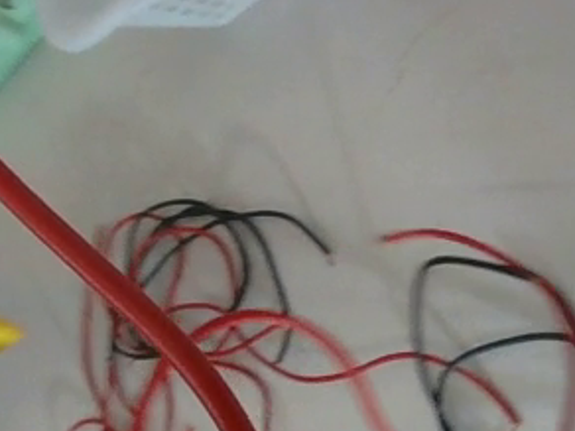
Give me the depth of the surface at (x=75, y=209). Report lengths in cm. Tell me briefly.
The distance from the camera to the surface at (x=75, y=209) is 53.1 cm.
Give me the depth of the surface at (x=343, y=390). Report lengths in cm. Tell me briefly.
The distance from the camera to the surface at (x=343, y=390) is 38.7 cm.
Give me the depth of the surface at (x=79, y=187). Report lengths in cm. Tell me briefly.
The distance from the camera to the surface at (x=79, y=187) is 53.1 cm.
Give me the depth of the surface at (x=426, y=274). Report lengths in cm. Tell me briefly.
The distance from the camera to the surface at (x=426, y=274) is 36.8 cm.
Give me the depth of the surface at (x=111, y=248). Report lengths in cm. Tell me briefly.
The distance from the camera to the surface at (x=111, y=248) is 50.3 cm.
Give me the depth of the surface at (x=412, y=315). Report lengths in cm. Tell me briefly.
The distance from the camera to the surface at (x=412, y=315) is 37.0 cm.
